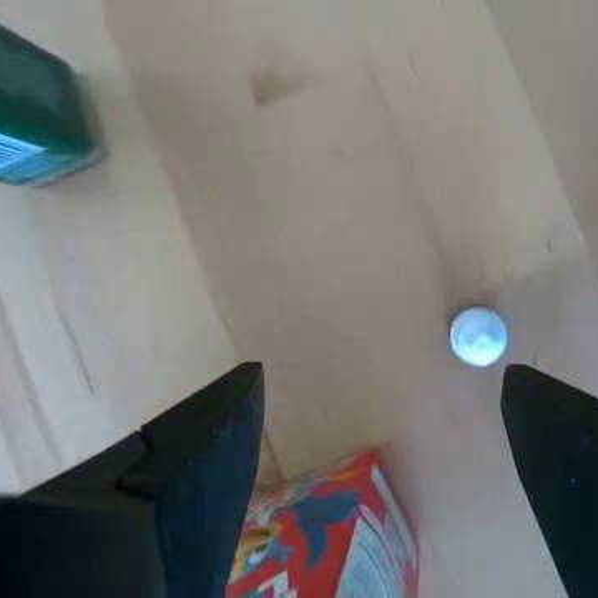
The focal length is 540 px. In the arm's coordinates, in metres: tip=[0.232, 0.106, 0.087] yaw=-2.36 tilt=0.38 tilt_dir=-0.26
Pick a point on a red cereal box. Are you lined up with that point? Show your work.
Red cereal box: at (326, 524)
Spot straight below the gripper: (417, 334)
Error right in the picture ~ -0.022 m
Error up in the picture ~ -0.048 m
Picture right, in the arm's axes = (cos(yaw), sin(yaw)) = (cos(-2.36), sin(-2.36)) = (-0.710, -0.704)
Picture up, in the arm's axes = (-sin(yaw), cos(yaw)) = (0.704, -0.710)
Move = error right * picture right + error up * picture up = -0.022 * (-0.710, -0.704) + (-0.048) * (0.704, -0.710) = (-0.018, 0.050) m
New position = tip + move = (0.232, 0.106) + (-0.018, 0.050) = (0.214, 0.156) m
Length of the move = sqrt((-0.018)**2 + 0.050**2) = 0.053 m
Lined up (within 0.02 m)? 0.053 >= 0.02, so no
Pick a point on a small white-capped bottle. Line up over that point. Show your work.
Small white-capped bottle: at (477, 338)
Spot straight below the gripper: (417, 334)
Error right in the picture ~ 0.020 m
Error up in the picture ~ 0.003 m
Picture right, in the arm's axes = (cos(yaw), sin(yaw)) = (cos(-2.36), sin(-2.36)) = (-0.710, -0.704)
Picture up, in the arm's axes = (-sin(yaw), cos(yaw)) = (0.704, -0.710)
Move = error right * picture right + error up * picture up = 0.020 * (-0.710, -0.704) + 0.003 * (0.704, -0.710) = (-0.012, -0.016) m
New position = tip + move = (0.232, 0.106) + (-0.012, -0.016) = (0.220, 0.090) m
Length of the move = sqrt((-0.012)**2 + (-0.016)**2) = 0.02000 m
Lined up before moving (within 0.02 m)? 0.02000 >= 0.02, so no
